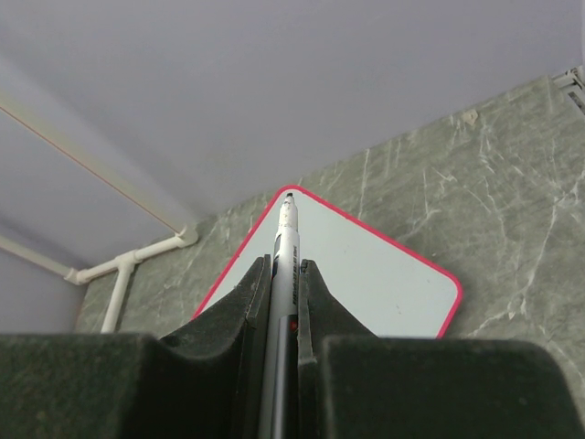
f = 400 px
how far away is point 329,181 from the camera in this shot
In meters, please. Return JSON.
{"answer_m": 0.782}
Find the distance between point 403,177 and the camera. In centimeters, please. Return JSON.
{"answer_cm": 69.1}
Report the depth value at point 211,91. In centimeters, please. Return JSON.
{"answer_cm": 67.4}
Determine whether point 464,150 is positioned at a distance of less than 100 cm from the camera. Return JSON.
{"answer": true}
